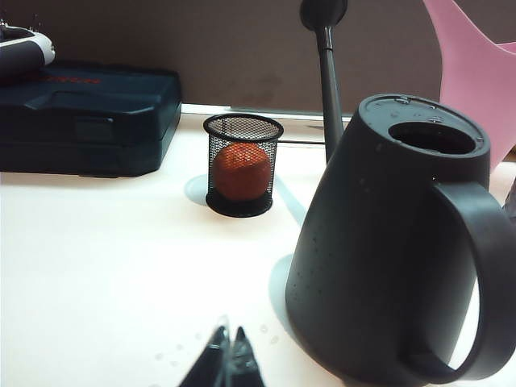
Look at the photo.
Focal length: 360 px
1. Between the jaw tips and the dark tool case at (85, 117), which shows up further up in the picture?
the dark tool case at (85, 117)
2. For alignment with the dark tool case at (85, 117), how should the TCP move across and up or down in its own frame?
20.9cm to the left; 5.3cm down
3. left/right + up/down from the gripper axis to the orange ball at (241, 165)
1.9cm to the left; 8.7cm down
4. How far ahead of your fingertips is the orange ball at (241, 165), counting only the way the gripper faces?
30.1cm
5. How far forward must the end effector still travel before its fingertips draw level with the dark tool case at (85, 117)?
36.3cm
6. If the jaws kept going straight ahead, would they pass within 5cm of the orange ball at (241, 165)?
no
